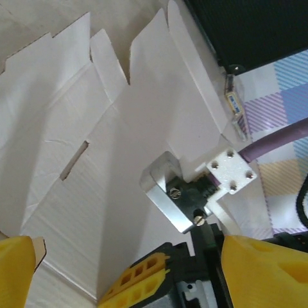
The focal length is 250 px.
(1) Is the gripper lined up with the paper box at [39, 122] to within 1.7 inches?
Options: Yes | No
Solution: No
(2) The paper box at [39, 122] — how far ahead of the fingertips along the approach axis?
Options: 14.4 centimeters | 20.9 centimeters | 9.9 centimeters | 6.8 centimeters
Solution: 9.9 centimeters
